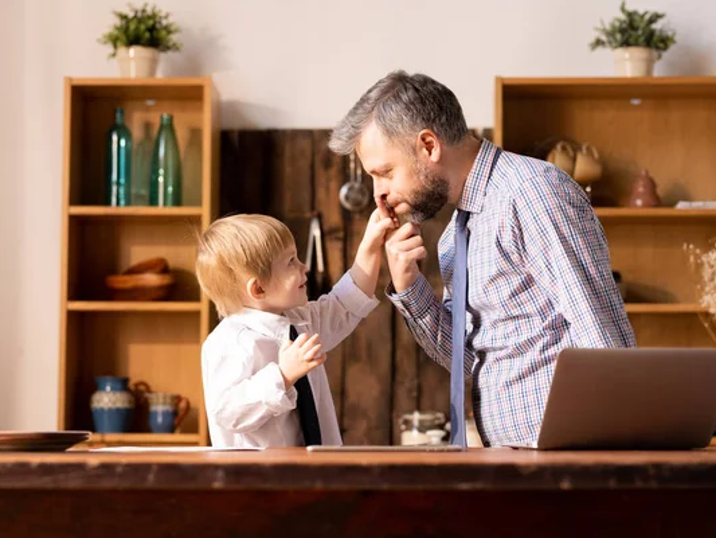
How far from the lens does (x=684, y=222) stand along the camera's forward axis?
4.52 metres

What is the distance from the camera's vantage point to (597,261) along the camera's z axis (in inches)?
86.9

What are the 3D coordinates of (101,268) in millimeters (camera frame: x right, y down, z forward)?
(-1000, -3, 4670)

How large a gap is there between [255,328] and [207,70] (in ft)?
7.99

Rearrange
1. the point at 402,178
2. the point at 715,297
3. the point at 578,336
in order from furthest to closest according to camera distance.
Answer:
the point at 715,297 > the point at 402,178 > the point at 578,336

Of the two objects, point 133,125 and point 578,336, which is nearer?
point 578,336

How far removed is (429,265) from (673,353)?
2876 millimetres

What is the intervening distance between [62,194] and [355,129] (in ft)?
7.02

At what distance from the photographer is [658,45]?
4.41 m

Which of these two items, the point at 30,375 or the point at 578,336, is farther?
the point at 30,375

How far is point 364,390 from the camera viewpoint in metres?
4.51

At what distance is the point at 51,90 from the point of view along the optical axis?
4.74 metres

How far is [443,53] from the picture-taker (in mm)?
4622

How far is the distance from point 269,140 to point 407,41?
2.16 ft

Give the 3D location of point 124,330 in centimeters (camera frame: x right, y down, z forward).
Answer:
(-91, 24, 465)

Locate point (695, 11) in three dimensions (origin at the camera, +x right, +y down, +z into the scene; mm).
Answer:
(1293, -987, 4600)

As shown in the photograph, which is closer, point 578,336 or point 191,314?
point 578,336

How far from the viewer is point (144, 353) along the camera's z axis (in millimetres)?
4639

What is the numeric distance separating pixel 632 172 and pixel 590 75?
403mm

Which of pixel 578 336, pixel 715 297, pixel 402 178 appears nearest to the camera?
pixel 578 336

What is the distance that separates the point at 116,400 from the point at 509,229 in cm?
243

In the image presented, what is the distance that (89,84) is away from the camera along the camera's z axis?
4.42 metres

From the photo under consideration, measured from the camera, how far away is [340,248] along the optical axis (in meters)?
4.55
